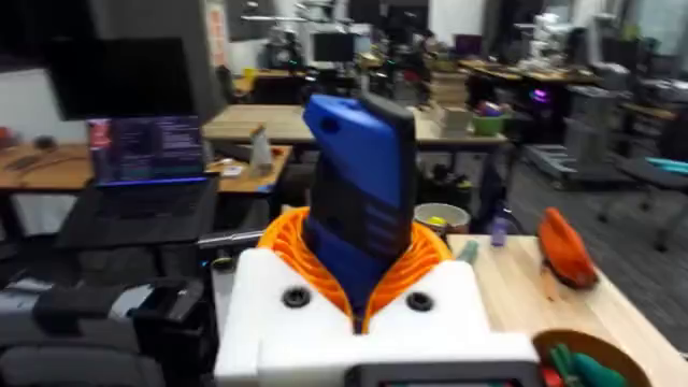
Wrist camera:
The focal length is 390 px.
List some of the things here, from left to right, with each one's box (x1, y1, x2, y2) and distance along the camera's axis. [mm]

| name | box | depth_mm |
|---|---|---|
| black monitor | [45, 38, 196, 119] | 1649 |
| black laptop | [57, 116, 217, 248] | 1108 |
| black monitor | [313, 32, 356, 62] | 4437 |
| white bucket | [414, 203, 471, 233] | 1056 |
| black monitor | [455, 34, 483, 58] | 5872 |
| green box | [472, 115, 508, 137] | 2142 |
| purple bottle | [491, 204, 511, 247] | 940 |
| brown bowl | [533, 329, 651, 387] | 539 |
| orange pouch | [539, 207, 597, 288] | 833 |
| black monitor | [564, 28, 589, 66] | 4263 |
| black monitor | [601, 37, 640, 71] | 3754 |

